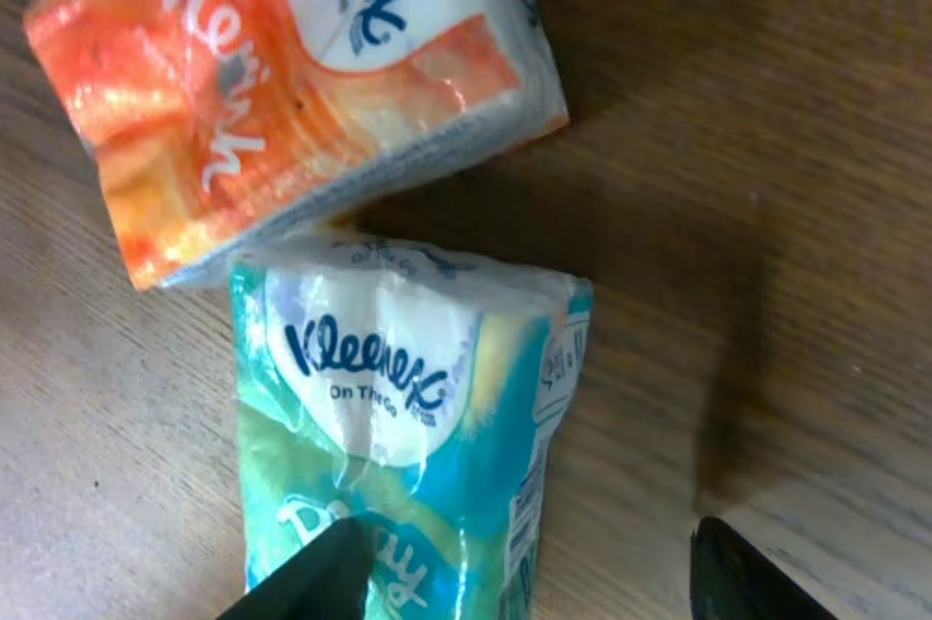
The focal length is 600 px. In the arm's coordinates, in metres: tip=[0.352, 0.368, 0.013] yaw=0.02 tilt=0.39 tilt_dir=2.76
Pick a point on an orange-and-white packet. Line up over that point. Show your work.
Orange-and-white packet: at (267, 110)
Where the gripper would land: (517, 551)
Offset right in the picture ≈ -0.036 m
Offset up in the picture ≈ 0.066 m
Picture right, in the arm's axes = (cos(yaw), sin(yaw)) = (cos(0.02), sin(0.02)) = (1.000, 0.020)
Picture up, in the arm's axes = (-sin(yaw), cos(yaw)) = (-0.020, 1.000)
Move = offset right · picture right + offset up · picture up = -0.036 · (1.000, 0.020) + 0.066 · (-0.020, 1.000) = (-0.037, 0.065) m
New position = tip + move = (0.352, 0.368) + (-0.037, 0.065) = (0.315, 0.433) m
Length of the move = √((-0.037)² + 0.065²) = 0.075 m
Lined up before moving (within 0.02 m)? 0.075 ≥ 0.02, so no
